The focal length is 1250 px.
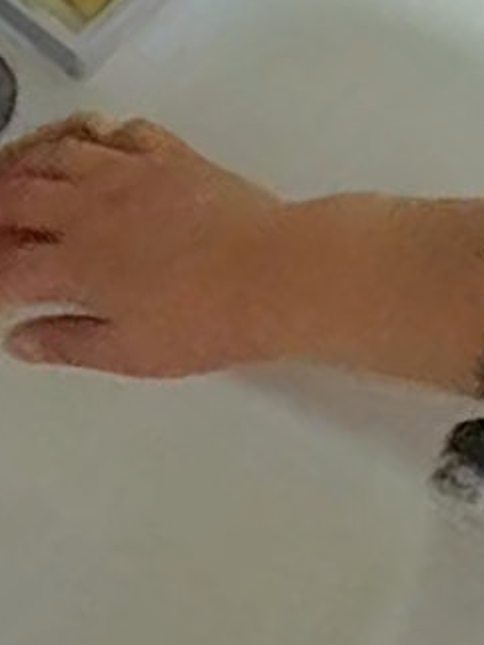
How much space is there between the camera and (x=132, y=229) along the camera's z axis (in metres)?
0.452

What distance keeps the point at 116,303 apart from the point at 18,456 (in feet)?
0.383

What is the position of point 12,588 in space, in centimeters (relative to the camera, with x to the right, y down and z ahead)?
(-10.0, 11.6, 54.1)

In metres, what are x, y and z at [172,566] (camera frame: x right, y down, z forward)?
(-0.030, 0.103, 0.527)

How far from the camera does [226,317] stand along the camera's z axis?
17.65 inches

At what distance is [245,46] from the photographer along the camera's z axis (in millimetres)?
538

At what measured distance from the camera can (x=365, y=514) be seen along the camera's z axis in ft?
1.635

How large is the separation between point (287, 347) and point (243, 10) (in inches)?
6.59

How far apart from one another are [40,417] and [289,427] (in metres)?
0.109

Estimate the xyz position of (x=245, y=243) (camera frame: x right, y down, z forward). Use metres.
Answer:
(0.001, -0.028, 0.441)

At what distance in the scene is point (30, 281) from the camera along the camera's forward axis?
1.527 feet

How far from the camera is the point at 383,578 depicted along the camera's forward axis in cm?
49.6

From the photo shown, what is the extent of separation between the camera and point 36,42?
1.733 ft

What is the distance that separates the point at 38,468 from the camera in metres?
0.538

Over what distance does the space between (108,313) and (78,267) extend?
0.067 ft

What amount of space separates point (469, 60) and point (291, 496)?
0.642 ft

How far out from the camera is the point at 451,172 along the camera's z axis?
531 mm
